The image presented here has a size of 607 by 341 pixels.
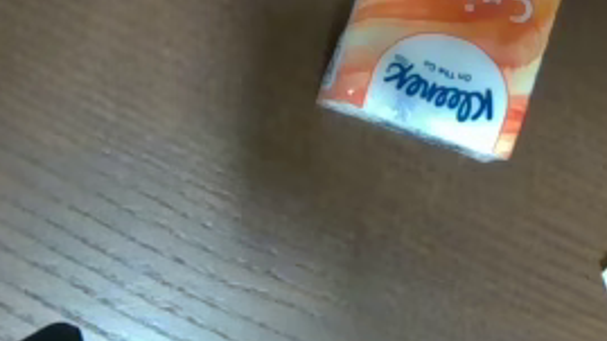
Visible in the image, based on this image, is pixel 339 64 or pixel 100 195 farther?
pixel 100 195

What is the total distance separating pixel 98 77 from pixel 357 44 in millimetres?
76

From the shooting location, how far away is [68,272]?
0.21m

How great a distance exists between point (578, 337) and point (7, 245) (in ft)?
0.54

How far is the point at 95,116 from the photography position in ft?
0.70

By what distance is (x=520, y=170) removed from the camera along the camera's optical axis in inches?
8.46

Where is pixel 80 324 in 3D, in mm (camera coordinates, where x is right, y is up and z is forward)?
(-61, -42, 215)

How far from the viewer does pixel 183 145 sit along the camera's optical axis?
0.700 ft

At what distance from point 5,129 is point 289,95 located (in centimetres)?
7.9

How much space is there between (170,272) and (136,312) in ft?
0.05

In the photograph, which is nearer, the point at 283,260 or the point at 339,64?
the point at 339,64

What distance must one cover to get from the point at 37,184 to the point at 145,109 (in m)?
0.04

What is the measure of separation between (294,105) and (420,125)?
42 mm

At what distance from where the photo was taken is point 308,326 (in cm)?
21.6

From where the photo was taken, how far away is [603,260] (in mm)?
216

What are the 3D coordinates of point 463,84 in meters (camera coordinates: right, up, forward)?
(0.042, 0.022, 0.186)

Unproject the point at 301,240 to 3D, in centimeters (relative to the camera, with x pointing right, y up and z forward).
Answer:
(0.0, -2.0, 21.5)

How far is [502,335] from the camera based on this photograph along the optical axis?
8.52 inches

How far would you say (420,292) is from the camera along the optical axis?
0.708 feet

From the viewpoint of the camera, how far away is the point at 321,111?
0.701ft
